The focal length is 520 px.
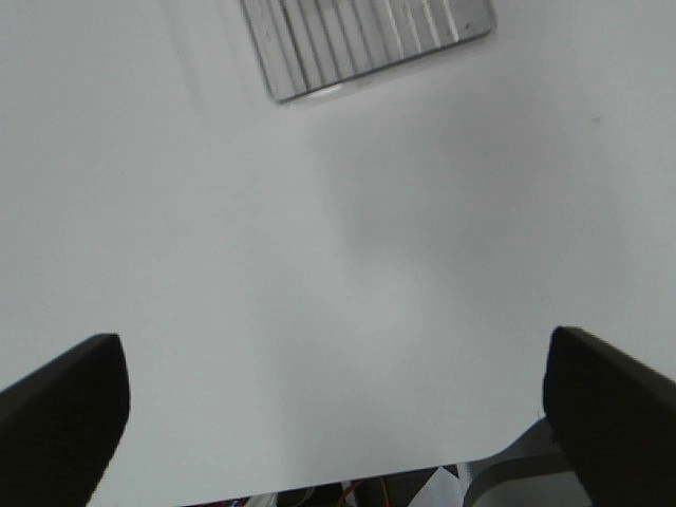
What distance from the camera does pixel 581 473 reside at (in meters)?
0.107

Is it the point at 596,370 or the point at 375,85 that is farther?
the point at 375,85

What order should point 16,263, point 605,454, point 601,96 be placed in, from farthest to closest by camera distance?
point 16,263 > point 601,96 > point 605,454

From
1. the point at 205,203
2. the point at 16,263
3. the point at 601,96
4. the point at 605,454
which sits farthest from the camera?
the point at 16,263

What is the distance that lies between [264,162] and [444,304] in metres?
0.154

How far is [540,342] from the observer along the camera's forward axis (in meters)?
0.332

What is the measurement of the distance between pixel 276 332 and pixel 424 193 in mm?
139

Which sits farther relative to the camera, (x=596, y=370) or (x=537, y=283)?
(x=537, y=283)

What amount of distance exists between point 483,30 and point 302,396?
26.8 cm

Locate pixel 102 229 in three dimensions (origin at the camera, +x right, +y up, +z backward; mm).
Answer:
(-169, 0, -380)

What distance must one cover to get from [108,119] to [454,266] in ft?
0.861

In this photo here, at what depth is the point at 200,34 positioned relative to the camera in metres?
0.358

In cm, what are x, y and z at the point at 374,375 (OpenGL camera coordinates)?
(2.6, -9.8, -35.2)

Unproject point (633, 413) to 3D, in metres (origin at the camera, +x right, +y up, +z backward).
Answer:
(0.051, -0.032, -0.090)

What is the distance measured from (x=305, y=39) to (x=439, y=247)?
0.534 feet

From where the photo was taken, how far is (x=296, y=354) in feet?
1.184

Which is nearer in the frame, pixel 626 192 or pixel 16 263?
pixel 626 192

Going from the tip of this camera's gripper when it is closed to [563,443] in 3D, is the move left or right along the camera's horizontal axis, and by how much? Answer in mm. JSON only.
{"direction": "right", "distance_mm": 49}

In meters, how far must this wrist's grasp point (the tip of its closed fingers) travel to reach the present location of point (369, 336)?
0.235

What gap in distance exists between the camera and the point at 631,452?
0.091m

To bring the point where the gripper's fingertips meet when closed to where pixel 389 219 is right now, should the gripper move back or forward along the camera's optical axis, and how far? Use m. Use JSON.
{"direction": "forward", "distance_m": 0.223}

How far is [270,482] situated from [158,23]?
0.328 m

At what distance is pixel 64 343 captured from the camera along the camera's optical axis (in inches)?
15.43

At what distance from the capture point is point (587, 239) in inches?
12.73

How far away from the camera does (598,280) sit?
32.4cm

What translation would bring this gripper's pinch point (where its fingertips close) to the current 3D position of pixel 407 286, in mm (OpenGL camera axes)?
(47, -6, -224)

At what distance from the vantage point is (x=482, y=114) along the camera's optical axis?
33.0 cm
